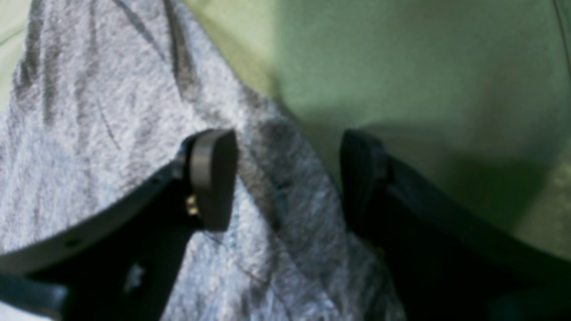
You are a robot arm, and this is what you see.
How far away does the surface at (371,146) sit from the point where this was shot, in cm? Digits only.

8.0

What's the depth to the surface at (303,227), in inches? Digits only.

4.0

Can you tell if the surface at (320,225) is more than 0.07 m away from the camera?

Yes.

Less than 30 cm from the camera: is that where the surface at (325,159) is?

Yes.

